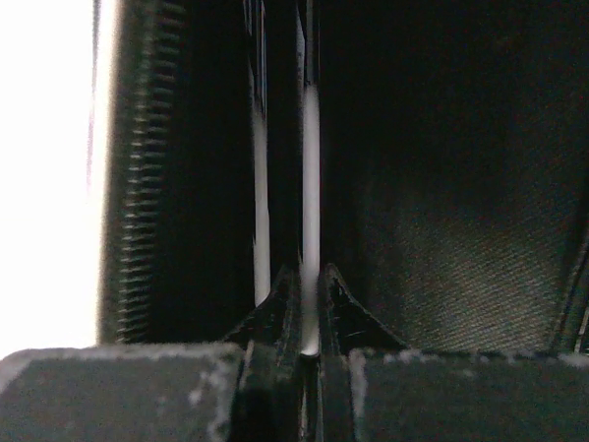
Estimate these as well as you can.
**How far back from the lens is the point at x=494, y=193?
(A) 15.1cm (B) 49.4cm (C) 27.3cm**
(A)

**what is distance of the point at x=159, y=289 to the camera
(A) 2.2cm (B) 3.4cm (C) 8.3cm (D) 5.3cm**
(C)

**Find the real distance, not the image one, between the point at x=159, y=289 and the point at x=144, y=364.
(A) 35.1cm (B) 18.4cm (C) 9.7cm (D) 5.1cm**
(D)

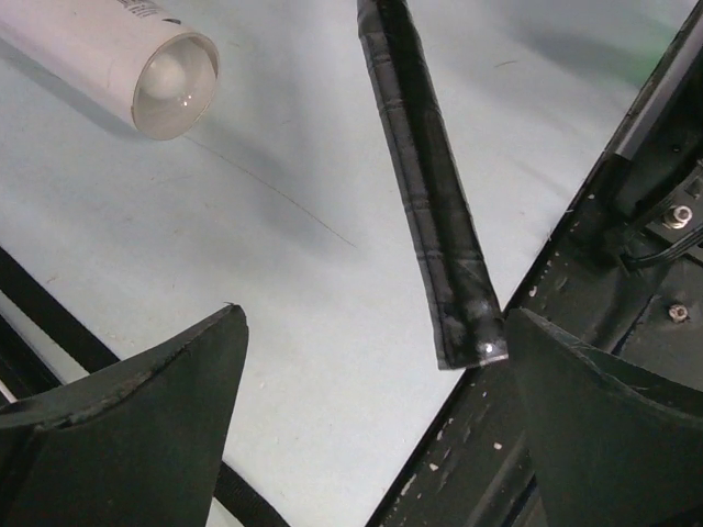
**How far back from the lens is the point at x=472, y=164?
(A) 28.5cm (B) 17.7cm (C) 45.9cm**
(A)

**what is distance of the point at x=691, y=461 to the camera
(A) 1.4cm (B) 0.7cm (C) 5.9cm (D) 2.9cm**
(C)

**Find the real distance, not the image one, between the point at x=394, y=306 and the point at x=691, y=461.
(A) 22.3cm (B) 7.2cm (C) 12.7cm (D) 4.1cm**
(A)

